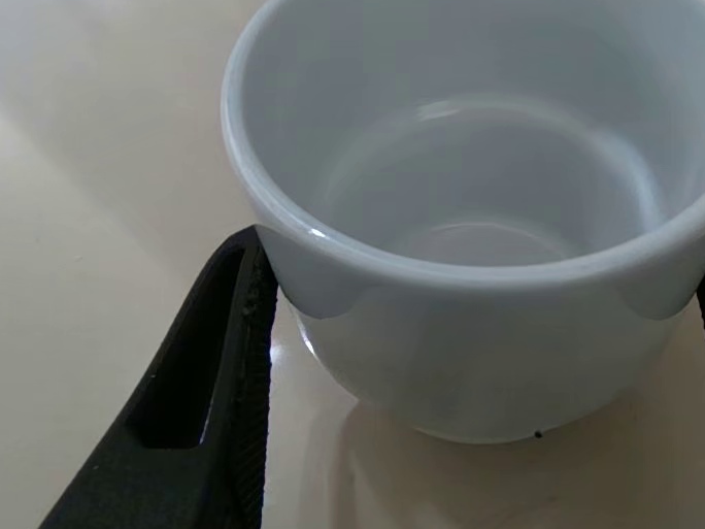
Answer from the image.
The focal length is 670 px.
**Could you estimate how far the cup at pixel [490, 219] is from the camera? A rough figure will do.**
Roughly 0.14 metres from the viewpoint.

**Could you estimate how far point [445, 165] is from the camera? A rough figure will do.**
Roughly 0.13 metres from the viewpoint.

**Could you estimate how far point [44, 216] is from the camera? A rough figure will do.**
Roughly 0.18 metres from the viewpoint.

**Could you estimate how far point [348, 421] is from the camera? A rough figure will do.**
Roughly 0.14 metres from the viewpoint.

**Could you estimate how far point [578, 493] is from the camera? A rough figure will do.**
Roughly 0.12 metres from the viewpoint.

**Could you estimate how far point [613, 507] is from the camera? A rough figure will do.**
Roughly 0.12 metres from the viewpoint.

